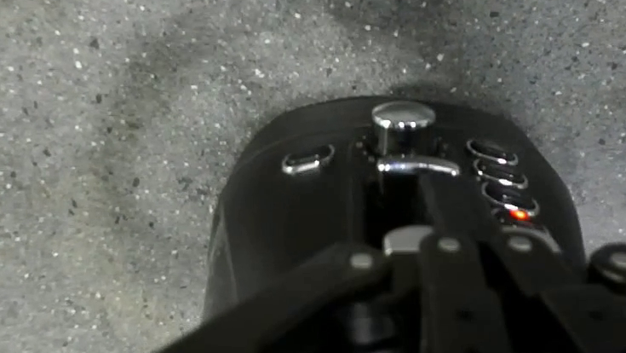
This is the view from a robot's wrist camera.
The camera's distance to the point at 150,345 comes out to 0.362 m.
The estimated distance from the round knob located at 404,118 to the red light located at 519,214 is 0.051 m.
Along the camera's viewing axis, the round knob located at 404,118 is 0.217 m out.
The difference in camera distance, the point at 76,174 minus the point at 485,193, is 0.099 m.
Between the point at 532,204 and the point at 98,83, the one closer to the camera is the point at 532,204.
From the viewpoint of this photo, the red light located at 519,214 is 0.207 m away.
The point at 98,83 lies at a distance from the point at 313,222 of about 0.144 m.
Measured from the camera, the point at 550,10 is 0.267 m away.
